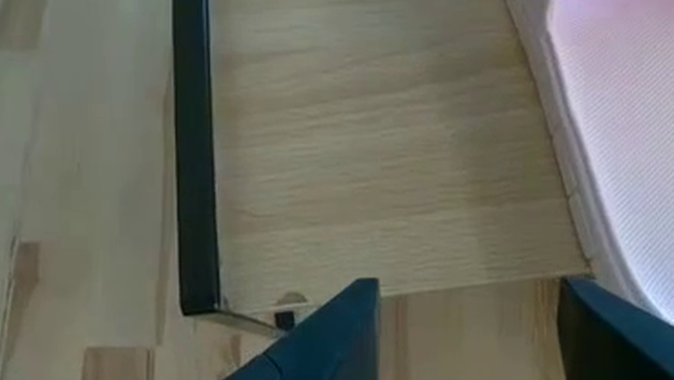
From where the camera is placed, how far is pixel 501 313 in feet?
1.140

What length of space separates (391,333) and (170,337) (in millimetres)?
127

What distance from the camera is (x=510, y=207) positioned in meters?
0.209

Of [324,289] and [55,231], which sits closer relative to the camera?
[324,289]

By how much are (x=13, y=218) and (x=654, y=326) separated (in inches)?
14.98

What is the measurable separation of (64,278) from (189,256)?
213mm

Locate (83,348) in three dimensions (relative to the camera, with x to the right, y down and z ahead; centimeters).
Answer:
(-14.2, 9.0, 35.5)

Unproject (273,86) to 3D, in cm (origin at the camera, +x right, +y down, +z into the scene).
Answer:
(-2.3, -3.9, 23.0)

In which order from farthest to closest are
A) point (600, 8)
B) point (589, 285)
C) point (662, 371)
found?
point (600, 8), point (589, 285), point (662, 371)

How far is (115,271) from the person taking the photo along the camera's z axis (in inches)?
14.43

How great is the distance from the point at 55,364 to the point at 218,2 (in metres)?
0.231

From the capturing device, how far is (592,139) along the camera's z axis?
0.191m

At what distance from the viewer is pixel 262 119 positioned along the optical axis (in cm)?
22.7

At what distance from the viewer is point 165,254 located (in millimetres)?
368

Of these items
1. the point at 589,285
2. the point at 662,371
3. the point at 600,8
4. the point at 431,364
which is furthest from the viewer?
the point at 431,364

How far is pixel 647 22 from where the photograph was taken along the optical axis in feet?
0.657

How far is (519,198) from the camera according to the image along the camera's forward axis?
20.9 centimetres

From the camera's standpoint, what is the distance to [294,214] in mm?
215

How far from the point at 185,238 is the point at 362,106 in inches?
3.16

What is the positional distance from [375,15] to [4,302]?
0.275m

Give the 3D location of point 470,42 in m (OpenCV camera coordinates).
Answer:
(0.053, -0.058, 0.229)

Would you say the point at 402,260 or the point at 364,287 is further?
the point at 402,260

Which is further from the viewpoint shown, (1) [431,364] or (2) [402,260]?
(1) [431,364]
